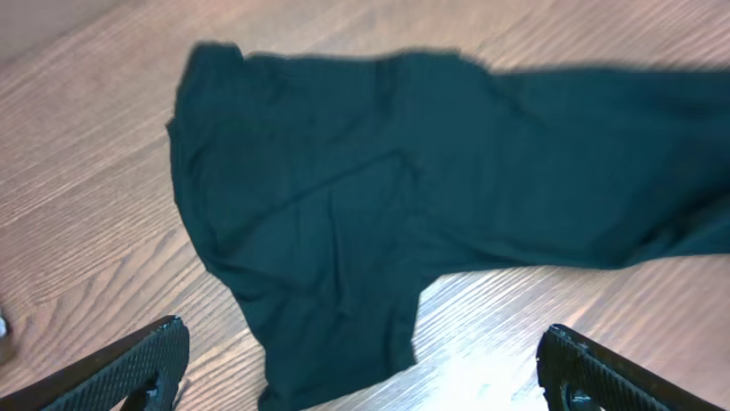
- What lateral correction lines the TCP up with the black garment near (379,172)? Use cm. Digits only. Use signs: + is right.
= 1.1
- How far ahead of the fingertips is the black garment, measured along the gripper's pointing direction? Use cm. Digits only.
= 25.3
